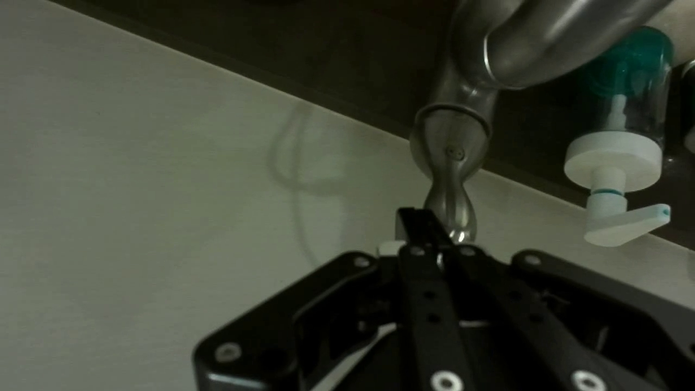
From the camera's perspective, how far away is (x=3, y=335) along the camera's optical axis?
1.025 ft

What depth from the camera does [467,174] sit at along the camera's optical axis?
238 millimetres

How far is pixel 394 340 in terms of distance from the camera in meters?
0.090

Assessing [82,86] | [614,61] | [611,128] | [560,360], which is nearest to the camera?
[560,360]

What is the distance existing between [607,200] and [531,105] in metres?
0.119

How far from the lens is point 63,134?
0.346m

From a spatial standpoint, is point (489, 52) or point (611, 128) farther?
point (611, 128)

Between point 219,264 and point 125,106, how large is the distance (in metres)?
0.165

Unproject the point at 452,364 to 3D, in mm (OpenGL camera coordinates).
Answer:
(19, -31, -73)

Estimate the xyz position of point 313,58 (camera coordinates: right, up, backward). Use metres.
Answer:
(-0.033, 0.124, -0.356)

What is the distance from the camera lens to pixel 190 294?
32.8cm

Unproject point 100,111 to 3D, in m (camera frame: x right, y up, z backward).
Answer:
(-0.220, 0.076, -0.352)

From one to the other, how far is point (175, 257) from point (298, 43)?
0.215m

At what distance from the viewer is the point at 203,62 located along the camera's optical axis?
0.367 meters

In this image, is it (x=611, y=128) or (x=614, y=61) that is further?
(x=614, y=61)

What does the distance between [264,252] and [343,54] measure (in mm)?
189

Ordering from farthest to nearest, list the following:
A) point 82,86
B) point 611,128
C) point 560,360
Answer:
point 82,86, point 611,128, point 560,360

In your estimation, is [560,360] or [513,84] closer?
[560,360]

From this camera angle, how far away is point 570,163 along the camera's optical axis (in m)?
0.293

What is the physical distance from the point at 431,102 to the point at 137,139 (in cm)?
25.8

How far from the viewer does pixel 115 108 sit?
354 millimetres

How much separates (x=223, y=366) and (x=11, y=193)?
14.21 inches

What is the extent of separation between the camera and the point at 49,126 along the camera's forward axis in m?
0.346
